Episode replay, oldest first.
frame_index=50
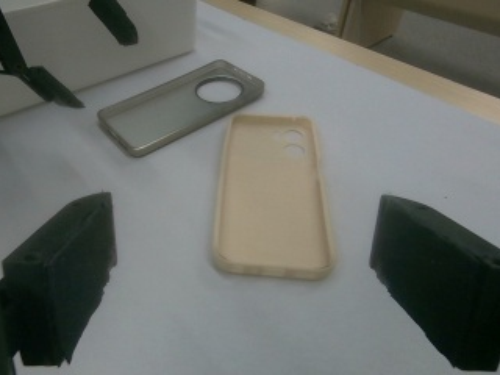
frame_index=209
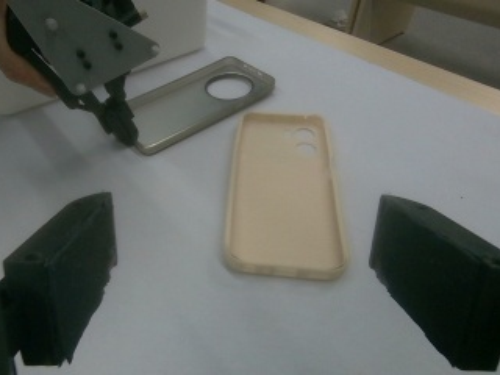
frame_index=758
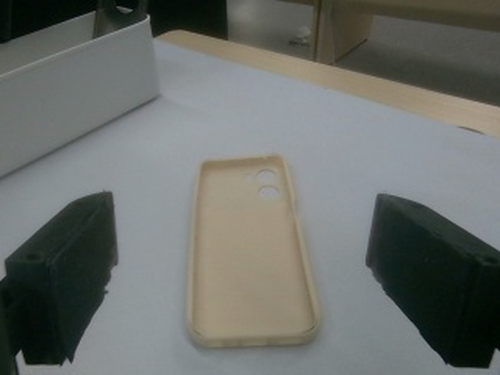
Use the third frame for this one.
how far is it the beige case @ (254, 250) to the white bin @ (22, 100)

Approximately 0.259 m.

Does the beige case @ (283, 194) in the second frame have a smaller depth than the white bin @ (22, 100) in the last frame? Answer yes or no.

Yes.

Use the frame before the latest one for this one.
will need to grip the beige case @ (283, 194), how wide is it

Approximately 0.083 m.

